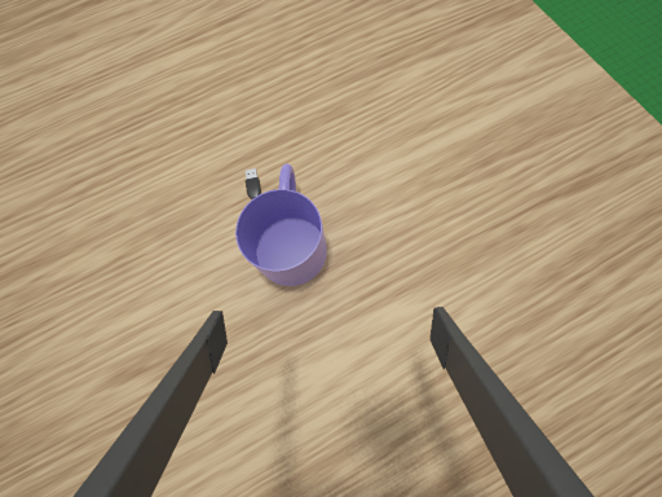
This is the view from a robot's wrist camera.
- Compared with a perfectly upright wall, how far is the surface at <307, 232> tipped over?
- 89 degrees
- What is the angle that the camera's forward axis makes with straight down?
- 18 degrees
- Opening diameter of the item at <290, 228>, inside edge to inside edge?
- 7 cm
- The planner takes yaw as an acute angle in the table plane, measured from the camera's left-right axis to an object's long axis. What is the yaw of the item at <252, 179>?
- 79 degrees
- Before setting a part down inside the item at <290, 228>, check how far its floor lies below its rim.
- 6 cm
